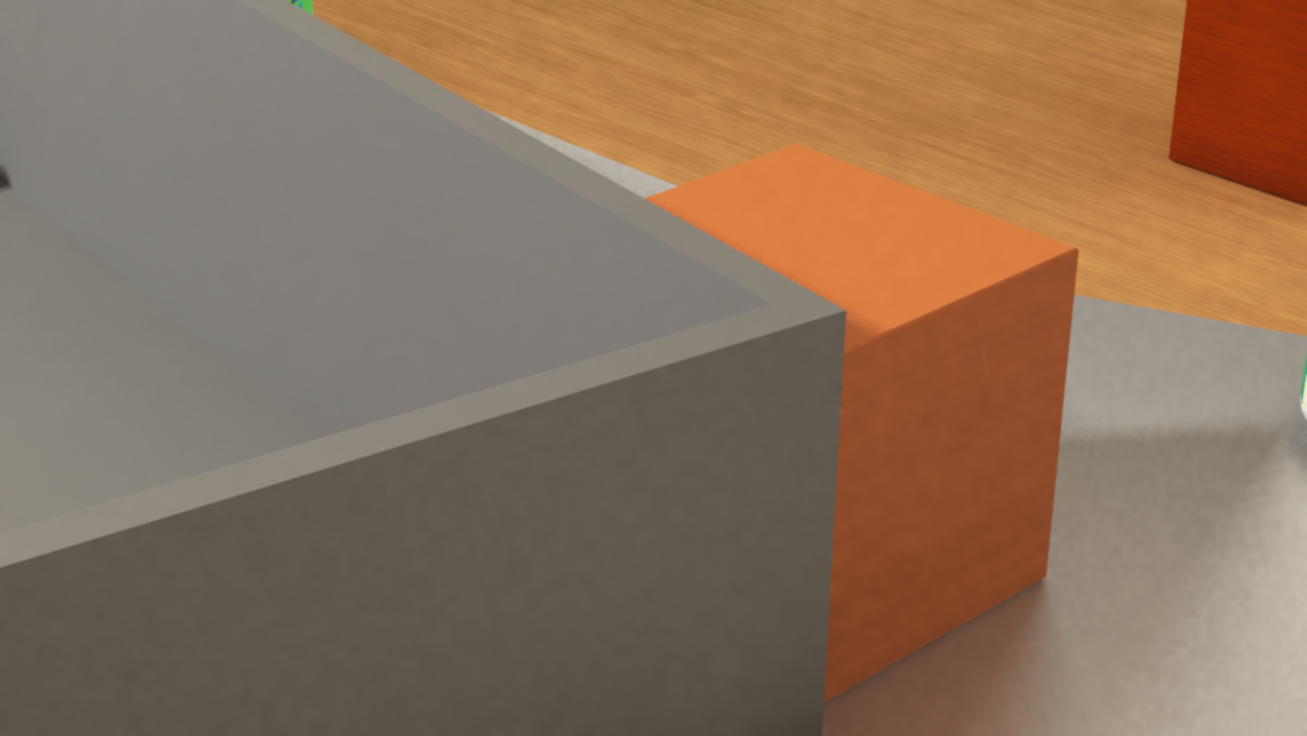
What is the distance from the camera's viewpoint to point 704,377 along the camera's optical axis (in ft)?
1.056

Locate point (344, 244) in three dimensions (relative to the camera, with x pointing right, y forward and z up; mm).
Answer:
(-51, 429, 20)

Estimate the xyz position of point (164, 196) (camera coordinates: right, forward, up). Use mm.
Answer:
(-91, 484, 32)

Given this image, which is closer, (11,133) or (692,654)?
(692,654)

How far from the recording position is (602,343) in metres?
0.370

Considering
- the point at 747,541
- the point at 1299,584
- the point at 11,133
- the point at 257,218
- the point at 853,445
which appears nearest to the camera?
the point at 747,541

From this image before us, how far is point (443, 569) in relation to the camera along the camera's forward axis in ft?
1.011

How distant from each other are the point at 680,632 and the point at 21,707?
9.1cm

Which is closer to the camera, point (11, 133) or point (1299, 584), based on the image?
point (1299, 584)

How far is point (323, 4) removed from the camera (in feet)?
8.503

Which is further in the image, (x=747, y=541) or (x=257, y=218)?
(x=257, y=218)

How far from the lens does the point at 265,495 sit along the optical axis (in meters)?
0.288

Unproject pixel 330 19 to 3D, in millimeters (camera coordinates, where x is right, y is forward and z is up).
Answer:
(-316, 2551, 342)

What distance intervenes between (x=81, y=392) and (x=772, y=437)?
177mm

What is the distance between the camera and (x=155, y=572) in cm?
28.3

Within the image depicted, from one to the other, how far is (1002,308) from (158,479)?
14.7cm

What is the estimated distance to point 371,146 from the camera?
0.413 m

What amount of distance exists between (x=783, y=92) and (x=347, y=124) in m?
1.993

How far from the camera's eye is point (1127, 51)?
2510 mm

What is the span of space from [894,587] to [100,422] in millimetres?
150

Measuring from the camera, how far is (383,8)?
2.582 metres

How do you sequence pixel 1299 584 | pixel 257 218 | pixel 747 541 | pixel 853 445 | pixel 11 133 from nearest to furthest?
1. pixel 747 541
2. pixel 853 445
3. pixel 1299 584
4. pixel 257 218
5. pixel 11 133

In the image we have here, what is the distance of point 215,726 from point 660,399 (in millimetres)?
67
